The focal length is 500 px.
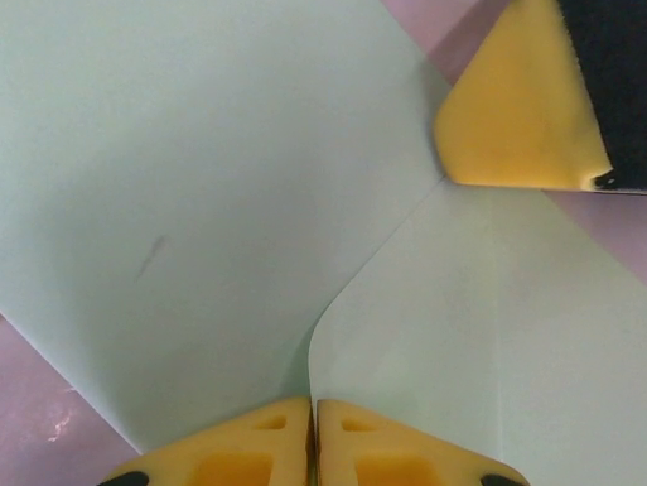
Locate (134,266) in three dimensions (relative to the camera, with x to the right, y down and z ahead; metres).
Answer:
(-0.034, 0.004, 0.089)

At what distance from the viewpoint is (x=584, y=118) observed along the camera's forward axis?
0.073 m

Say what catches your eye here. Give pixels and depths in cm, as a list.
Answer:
- sheet [167, 163]: 9.3 cm

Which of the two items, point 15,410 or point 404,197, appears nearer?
point 15,410

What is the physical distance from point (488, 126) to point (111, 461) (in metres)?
0.089

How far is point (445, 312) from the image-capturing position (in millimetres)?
107

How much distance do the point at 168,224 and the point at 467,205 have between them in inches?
2.52

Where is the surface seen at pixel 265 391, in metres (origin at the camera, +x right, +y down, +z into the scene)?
(-0.011, 0.028, 0.094)

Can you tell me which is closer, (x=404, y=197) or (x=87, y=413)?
(x=87, y=413)

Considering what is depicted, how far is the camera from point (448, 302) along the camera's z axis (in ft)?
0.351

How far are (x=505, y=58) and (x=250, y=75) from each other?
0.048 meters

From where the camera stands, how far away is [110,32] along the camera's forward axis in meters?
0.092

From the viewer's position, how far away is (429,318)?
105 mm

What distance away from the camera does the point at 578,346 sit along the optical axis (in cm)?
11.6

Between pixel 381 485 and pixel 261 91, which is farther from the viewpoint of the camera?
pixel 261 91

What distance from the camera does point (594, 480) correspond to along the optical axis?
0.370 ft

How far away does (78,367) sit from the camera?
0.278ft
